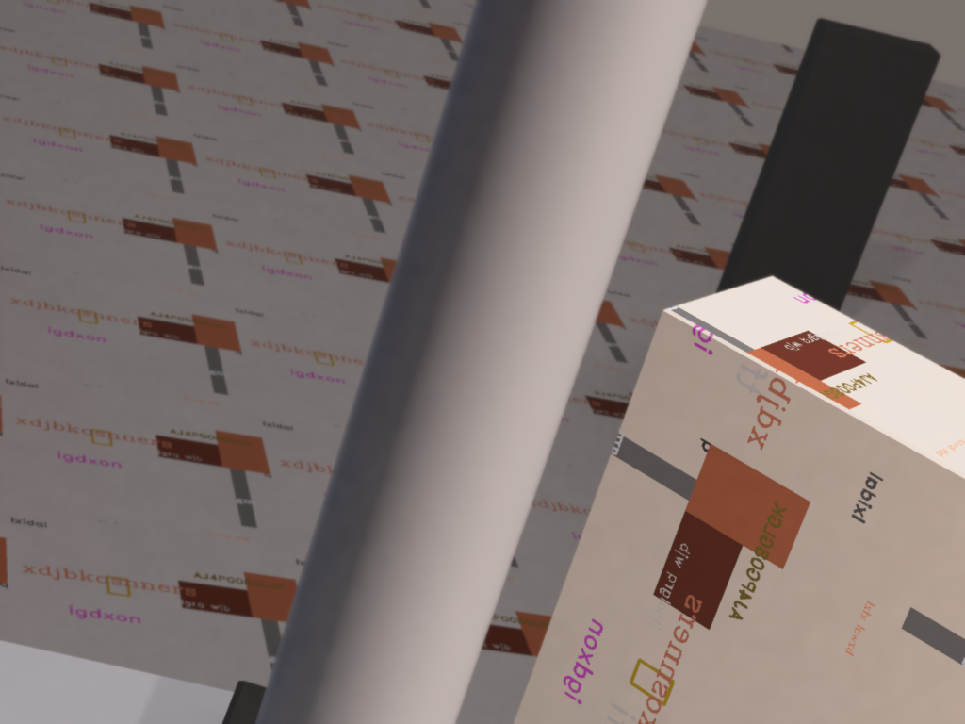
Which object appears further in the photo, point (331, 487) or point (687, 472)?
point (687, 472)

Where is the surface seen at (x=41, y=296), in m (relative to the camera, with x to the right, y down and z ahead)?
(-0.573, -0.085, 2.938)

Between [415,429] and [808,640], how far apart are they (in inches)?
16.48

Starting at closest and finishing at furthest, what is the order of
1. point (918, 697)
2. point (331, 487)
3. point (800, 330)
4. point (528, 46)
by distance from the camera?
1. point (528, 46)
2. point (331, 487)
3. point (918, 697)
4. point (800, 330)

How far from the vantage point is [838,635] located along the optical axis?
59.0 cm

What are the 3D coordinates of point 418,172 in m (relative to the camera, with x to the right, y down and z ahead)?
(-0.106, -0.316, 3.779)

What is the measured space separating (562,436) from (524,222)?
284.2 cm

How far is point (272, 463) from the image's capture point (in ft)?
8.91

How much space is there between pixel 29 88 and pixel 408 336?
3.51 metres

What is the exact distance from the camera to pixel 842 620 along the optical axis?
0.59m

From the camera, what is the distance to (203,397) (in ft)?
9.24

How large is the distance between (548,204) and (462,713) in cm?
220.0

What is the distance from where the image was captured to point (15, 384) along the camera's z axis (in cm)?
270.4

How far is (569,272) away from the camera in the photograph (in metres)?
0.19

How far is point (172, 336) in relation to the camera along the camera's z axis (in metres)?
2.95

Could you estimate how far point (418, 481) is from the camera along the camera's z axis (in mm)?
194

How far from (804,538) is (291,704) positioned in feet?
1.30

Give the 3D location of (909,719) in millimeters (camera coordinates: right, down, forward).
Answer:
(110, 92, 582)

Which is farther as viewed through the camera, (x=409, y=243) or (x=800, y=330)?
(x=800, y=330)

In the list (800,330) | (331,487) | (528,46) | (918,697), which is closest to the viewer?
(528,46)

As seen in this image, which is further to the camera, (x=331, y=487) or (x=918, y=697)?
(x=918, y=697)

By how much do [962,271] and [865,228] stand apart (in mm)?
671

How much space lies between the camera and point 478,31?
0.18 meters
